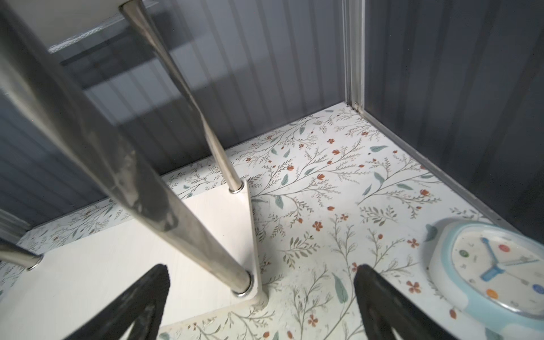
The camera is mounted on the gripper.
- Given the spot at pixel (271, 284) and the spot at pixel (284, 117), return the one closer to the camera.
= spot at pixel (271, 284)
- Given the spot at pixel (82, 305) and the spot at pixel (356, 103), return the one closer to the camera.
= spot at pixel (82, 305)
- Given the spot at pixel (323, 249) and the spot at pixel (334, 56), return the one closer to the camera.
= spot at pixel (323, 249)
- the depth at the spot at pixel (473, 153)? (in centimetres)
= 29.2
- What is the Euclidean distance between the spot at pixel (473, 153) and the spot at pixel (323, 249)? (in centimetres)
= 26.9
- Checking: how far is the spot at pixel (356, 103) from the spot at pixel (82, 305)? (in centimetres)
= 71.5
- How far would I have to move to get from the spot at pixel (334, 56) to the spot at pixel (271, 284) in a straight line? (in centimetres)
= 52.0
